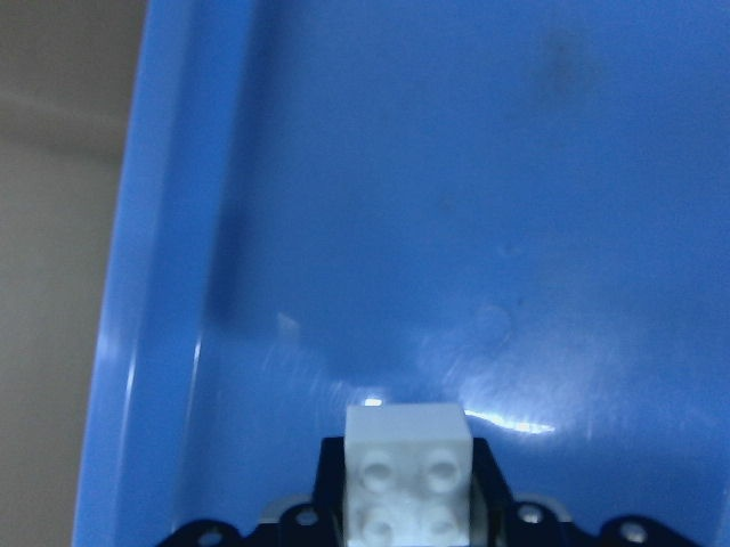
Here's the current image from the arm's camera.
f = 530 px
**What's the camera depth reading for point (399, 229)?**
about 0.187 meters

**How much distance separates the camera from point (331, 512)?**
about 0.115 meters

**Looking at this photo, what's the depth of point (566, 489)?**
about 0.200 meters

**Work out how far point (196, 449) is from the camera's viewpoint.**
about 0.194 meters

**What is the distance between the camera and point (233, 381)?**
about 0.192 meters

**Estimate the distance between the camera and point (293, 80).**
about 0.180 meters

